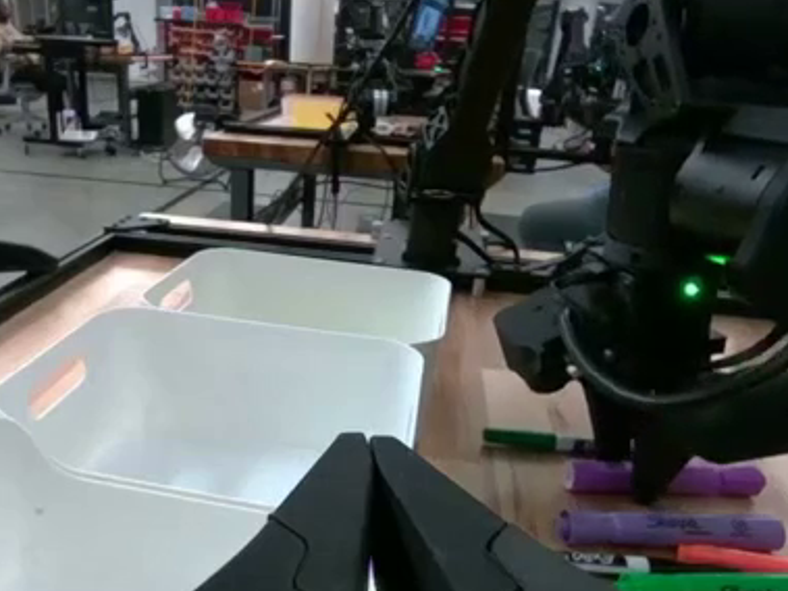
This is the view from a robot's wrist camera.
From the camera's view, is the gripper positioned to the right of the purple marker at column 589, row 527? Format: JSON
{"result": false}
Does a forward translation of 40 cm leave the gripper's fingertips short of the point level with the purple marker at column 589, row 527? Format: JSON
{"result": false}
For avoiding the green marker at column 658, row 589, which lateral direction is correct for the gripper? Format: JSON
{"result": "left"}
Would a leftward move of the gripper carry it toward the red marker at column 695, row 554? Format: JSON
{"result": false}
Does forward motion of 10 cm put the gripper's fingertips on the far side of the point level with the green marker at column 658, row 589? Format: JSON
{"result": false}
